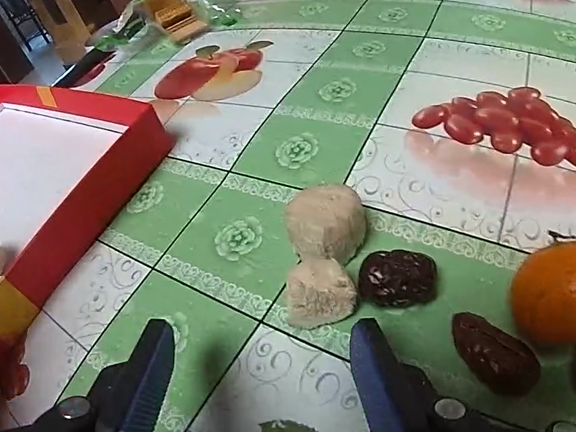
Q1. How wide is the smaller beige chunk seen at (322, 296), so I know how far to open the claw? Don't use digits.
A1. Two centimetres

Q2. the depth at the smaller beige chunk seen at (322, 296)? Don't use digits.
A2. Thirteen centimetres

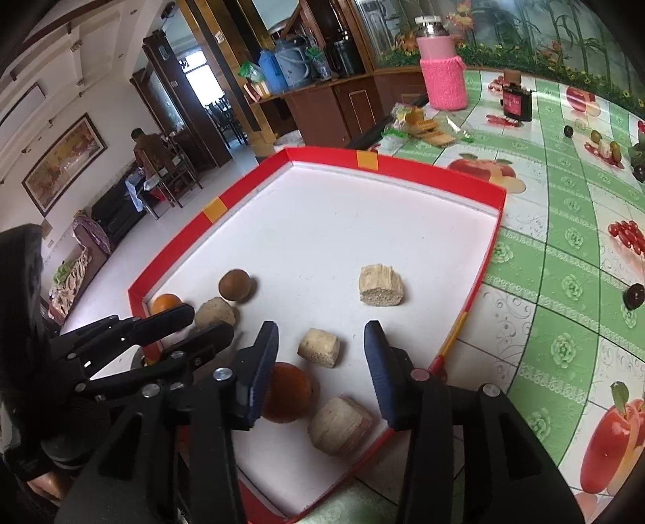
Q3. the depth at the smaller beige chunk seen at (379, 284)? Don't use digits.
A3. Thirteen centimetres

